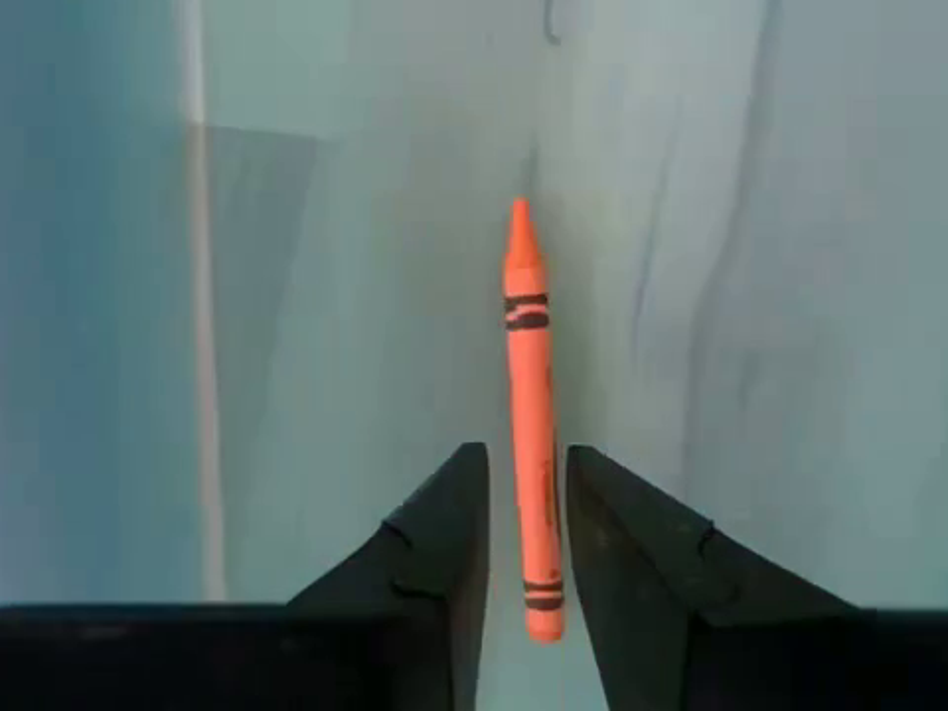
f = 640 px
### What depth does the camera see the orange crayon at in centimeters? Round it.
13 cm

